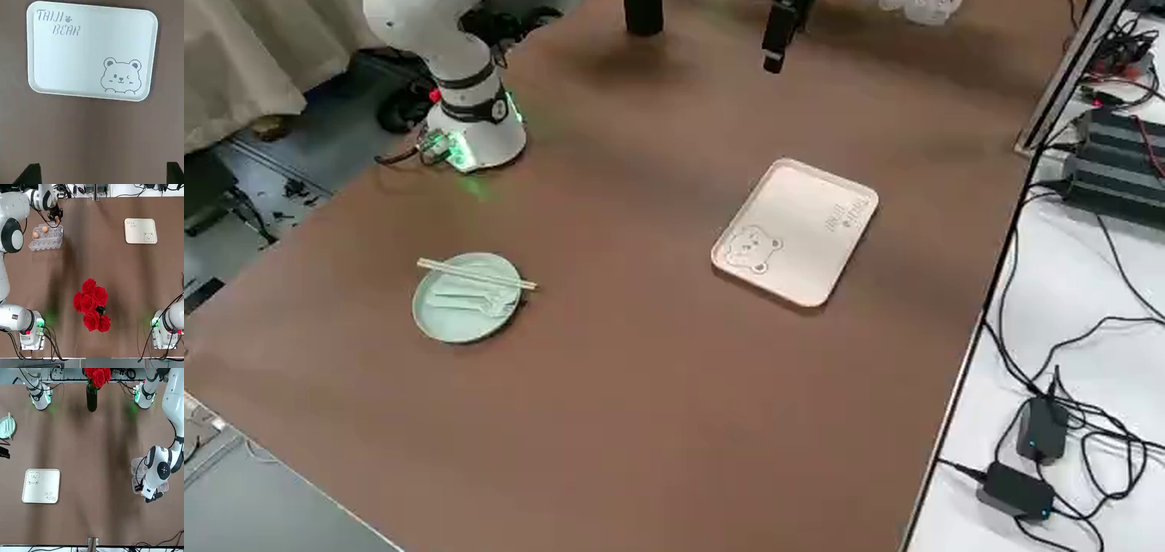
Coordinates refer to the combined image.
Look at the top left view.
1. How should I move — left/right, up/down — so the gripper aims at the tray located at (x=92, y=51)? Use a full sentence.
Centering the claw on the tray located at (x=92, y=51) means moving it 5.5cm left and 10.5cm up.
2. fingertips to the tray located at (x=92, y=51), forward component along the approach axis only? Use a full sentence.
Only counting the approach direction, the tray located at (x=92, y=51) is forward of the fingertip plane by 38.4cm.
